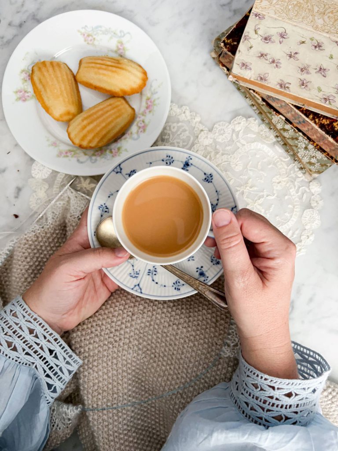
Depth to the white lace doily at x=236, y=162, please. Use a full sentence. The depth at the white lace doily at x=236, y=162 is 57.7 cm.
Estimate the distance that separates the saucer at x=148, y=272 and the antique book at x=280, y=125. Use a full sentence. Taking depth into account, the saucer at x=148, y=272 and the antique book at x=280, y=125 are 19.8 cm apart.
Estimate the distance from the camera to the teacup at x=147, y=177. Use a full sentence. From the viewpoint of this photo, the teacup at x=147, y=177 is 50.7 cm away.
